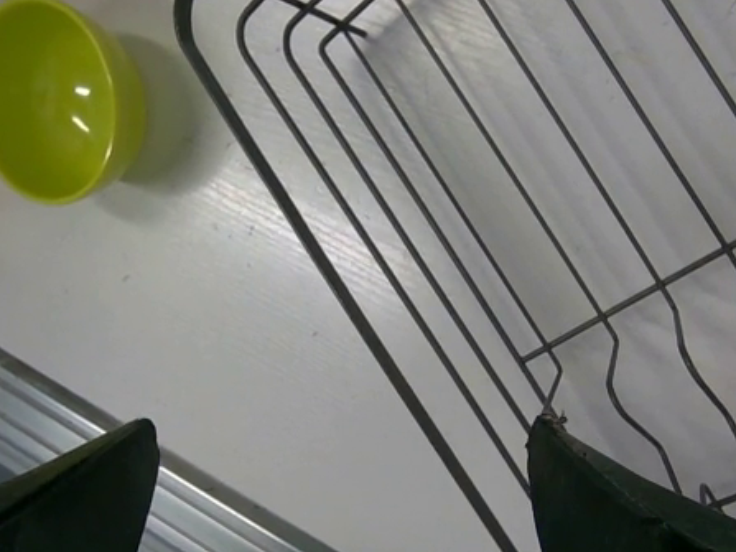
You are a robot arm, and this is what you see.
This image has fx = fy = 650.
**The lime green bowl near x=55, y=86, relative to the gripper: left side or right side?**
That's left.

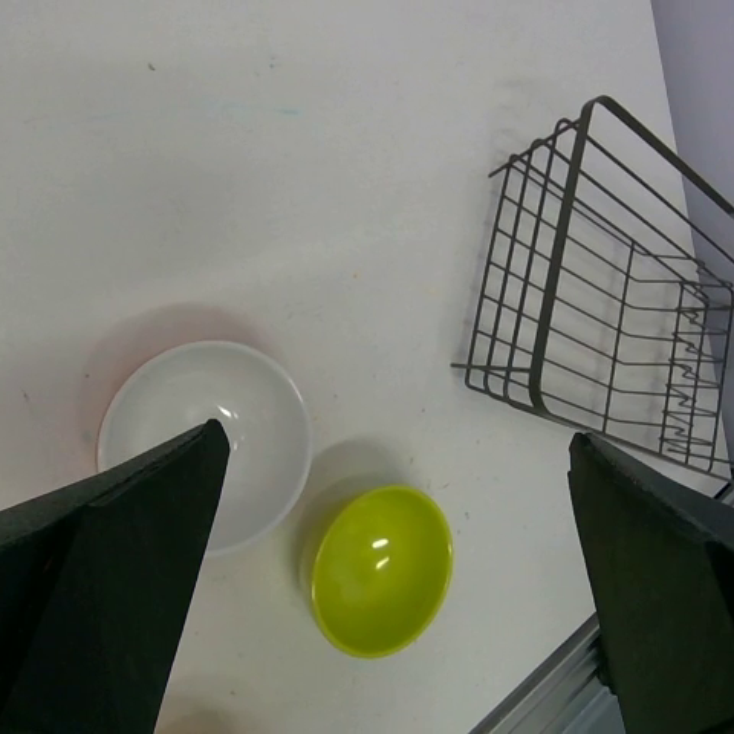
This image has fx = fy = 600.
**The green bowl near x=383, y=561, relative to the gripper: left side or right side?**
That's left.

